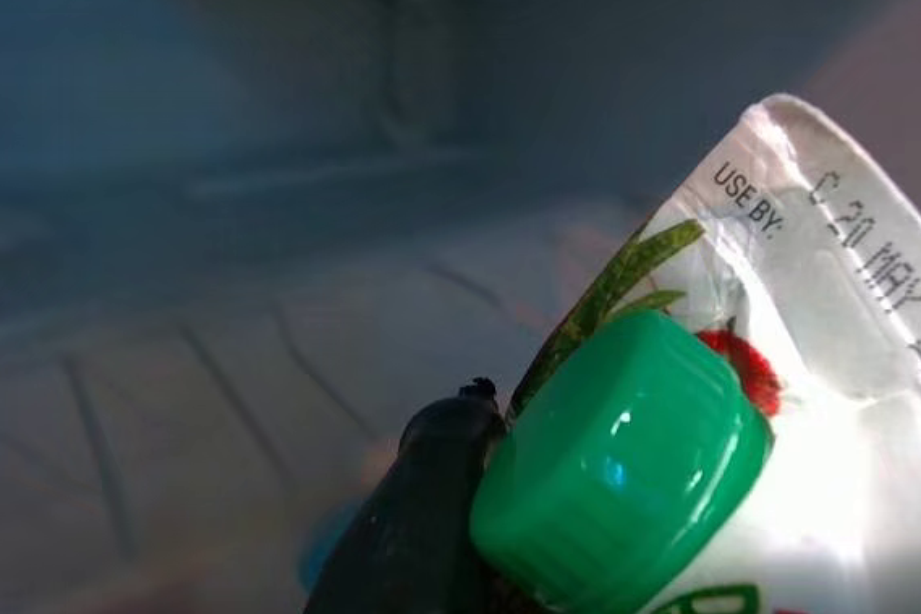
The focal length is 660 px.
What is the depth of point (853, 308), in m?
0.06
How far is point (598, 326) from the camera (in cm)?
6.5
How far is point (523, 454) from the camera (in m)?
0.06
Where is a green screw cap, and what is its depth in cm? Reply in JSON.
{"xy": [640, 446], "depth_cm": 5.7}
